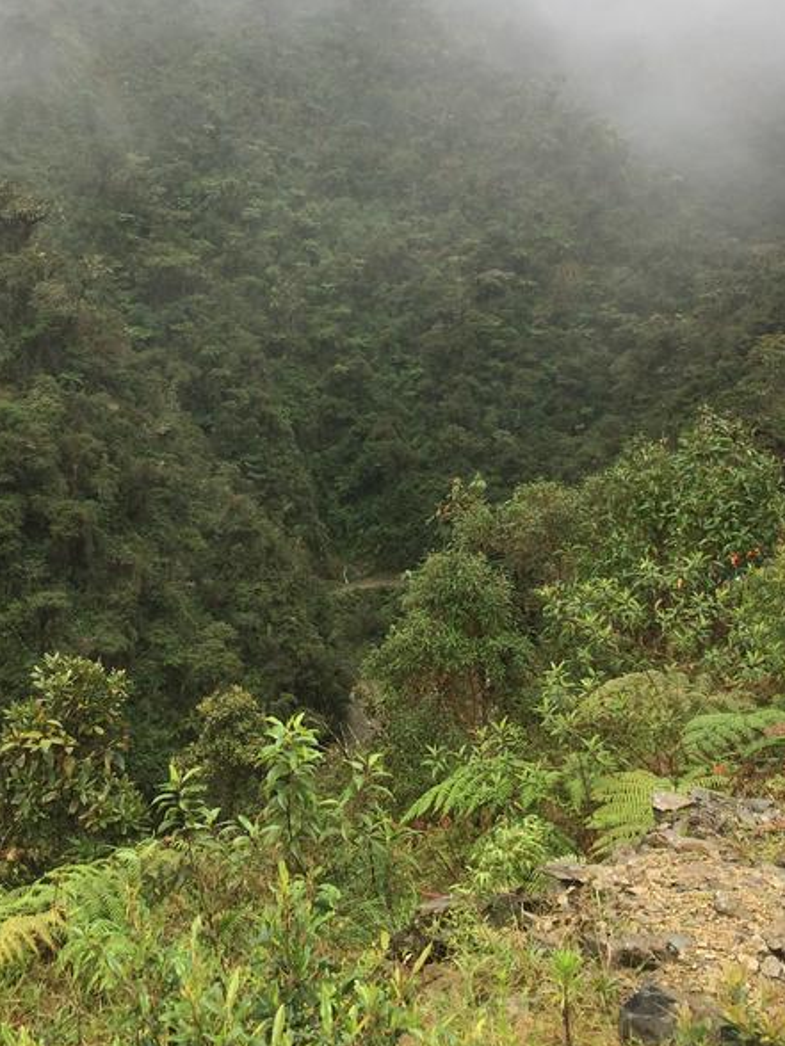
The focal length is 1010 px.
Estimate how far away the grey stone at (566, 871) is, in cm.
416.8
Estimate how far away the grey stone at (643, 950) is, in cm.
346.3
